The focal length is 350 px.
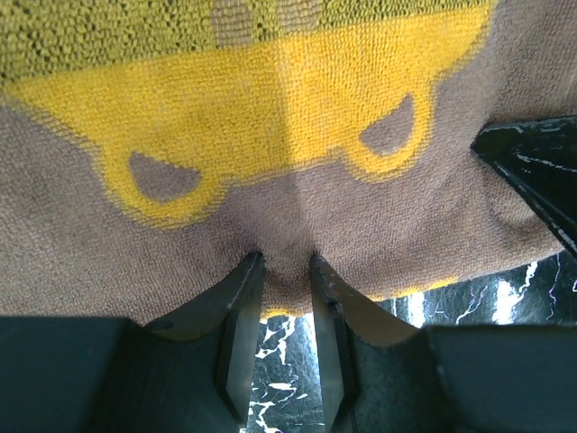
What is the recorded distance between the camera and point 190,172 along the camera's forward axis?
11.7 centimetres

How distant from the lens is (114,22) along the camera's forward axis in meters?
0.091

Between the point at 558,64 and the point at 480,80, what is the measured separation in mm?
32

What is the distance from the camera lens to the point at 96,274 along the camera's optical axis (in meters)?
0.124

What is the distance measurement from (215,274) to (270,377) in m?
0.082

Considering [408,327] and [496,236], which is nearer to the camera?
[408,327]

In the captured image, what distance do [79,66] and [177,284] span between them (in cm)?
7.9

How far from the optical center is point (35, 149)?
0.333 feet

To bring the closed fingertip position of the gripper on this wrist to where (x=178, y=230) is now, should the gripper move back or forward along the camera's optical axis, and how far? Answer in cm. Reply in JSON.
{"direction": "back", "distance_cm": 2.3}

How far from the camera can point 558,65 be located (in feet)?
0.437

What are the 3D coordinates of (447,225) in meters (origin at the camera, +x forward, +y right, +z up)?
(0.158, 0.071, -0.003)

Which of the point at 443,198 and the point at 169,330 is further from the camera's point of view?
the point at 443,198

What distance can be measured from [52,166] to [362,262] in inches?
4.76

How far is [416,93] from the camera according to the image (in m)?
0.125

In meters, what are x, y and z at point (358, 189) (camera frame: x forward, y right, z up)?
(0.137, 0.027, 0.012)

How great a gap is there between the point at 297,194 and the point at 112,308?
0.082 m

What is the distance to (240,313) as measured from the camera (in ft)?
0.285

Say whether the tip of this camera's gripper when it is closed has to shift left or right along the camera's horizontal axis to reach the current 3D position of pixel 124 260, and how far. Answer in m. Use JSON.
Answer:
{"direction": "left", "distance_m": 0.057}

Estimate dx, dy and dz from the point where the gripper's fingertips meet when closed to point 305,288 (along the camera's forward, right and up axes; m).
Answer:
(0.004, 0.009, -0.010)

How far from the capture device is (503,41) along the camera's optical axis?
0.125m

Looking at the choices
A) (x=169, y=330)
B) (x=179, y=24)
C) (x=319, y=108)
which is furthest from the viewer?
(x=319, y=108)

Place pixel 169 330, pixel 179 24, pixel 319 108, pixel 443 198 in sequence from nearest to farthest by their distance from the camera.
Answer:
pixel 169 330 → pixel 179 24 → pixel 319 108 → pixel 443 198

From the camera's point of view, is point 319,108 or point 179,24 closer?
point 179,24

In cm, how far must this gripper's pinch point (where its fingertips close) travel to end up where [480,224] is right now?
9.2

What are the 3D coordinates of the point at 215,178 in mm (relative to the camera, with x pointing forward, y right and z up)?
(120, -26, 14)

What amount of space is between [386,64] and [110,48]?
3.27 inches

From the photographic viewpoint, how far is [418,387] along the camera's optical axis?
36 millimetres
